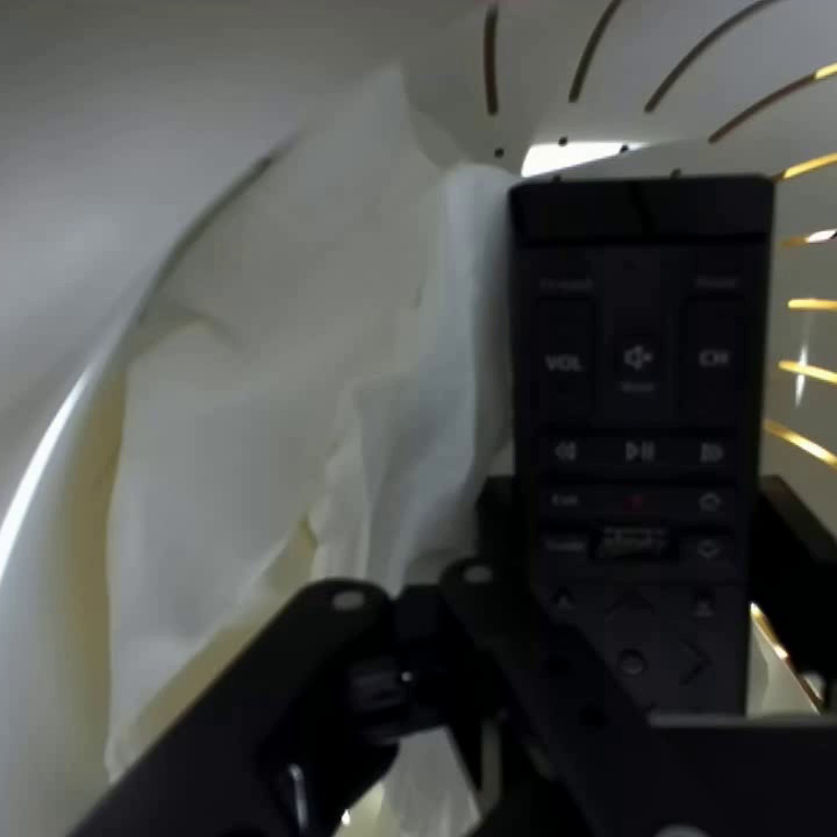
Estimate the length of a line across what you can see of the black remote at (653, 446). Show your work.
Actual size ≈ 4.0 cm
Opposite edges: (516, 446), (757, 446)
Size in pixels = 757 - 516 = 241 px
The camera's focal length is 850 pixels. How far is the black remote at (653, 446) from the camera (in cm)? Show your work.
Distance from the camera = focal length · actual size / size in pixels = 850 · 4.0 / 241 = 14.1 cm
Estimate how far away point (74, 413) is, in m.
0.238
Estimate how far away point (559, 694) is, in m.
0.091
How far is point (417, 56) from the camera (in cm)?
21.9
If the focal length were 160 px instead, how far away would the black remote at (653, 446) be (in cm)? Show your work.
Distance from the camera = focal length · actual size / size in pixels = 160 · 4.0 / 241 = 2.7 cm
